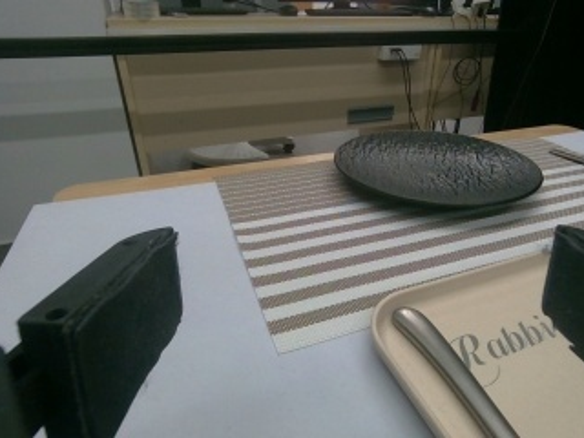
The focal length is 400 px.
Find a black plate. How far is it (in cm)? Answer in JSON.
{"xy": [437, 166], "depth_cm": 42.7}
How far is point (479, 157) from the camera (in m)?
0.443
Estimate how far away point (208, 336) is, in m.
0.224
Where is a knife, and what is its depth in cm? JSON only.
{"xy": [451, 364], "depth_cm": 19.8}
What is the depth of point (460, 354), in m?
0.211
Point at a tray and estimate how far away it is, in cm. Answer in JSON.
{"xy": [515, 364], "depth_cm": 20.6}
